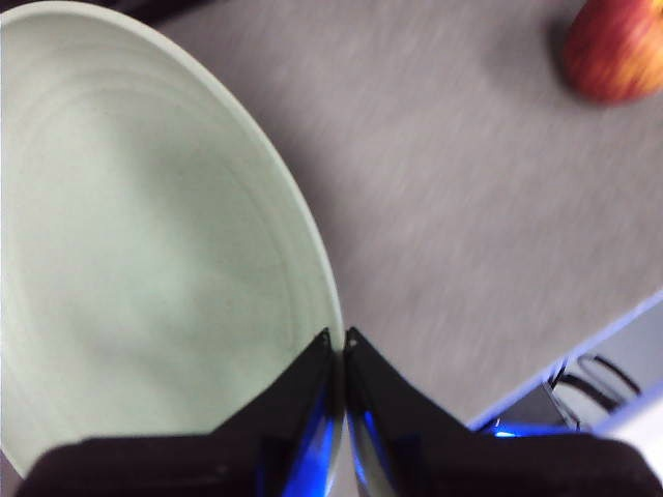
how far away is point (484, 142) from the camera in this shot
31.1 cm
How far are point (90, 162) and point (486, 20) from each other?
28.8 cm
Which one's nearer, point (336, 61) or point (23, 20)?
Point (23, 20)
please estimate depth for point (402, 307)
28.0 cm
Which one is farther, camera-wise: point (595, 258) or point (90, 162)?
Point (595, 258)
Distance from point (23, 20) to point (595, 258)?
31.0 cm
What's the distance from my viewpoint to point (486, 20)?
33.3 cm
